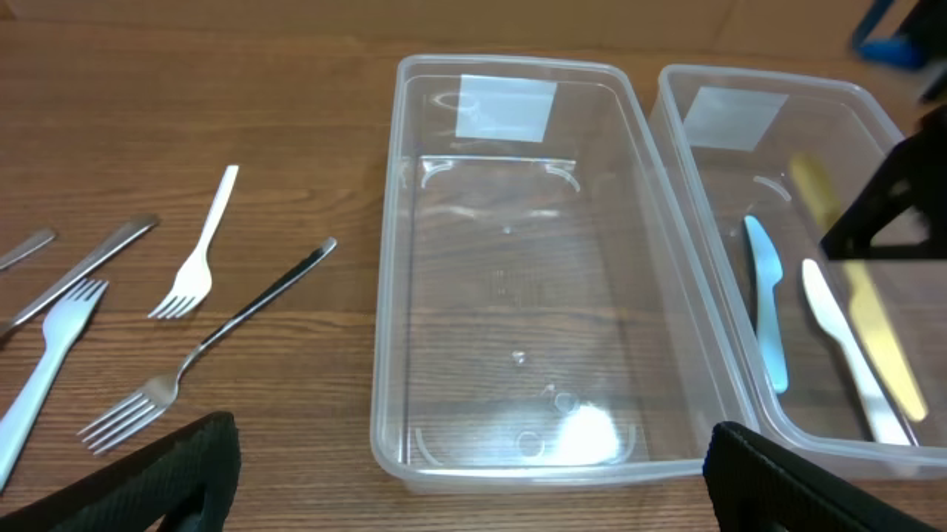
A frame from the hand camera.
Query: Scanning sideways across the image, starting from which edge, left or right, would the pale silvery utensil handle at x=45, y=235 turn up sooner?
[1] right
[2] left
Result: [2]
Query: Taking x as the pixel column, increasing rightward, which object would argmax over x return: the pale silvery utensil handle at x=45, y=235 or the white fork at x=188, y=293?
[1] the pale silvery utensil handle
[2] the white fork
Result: [2]
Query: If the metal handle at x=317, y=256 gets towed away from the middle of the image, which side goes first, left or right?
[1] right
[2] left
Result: [2]
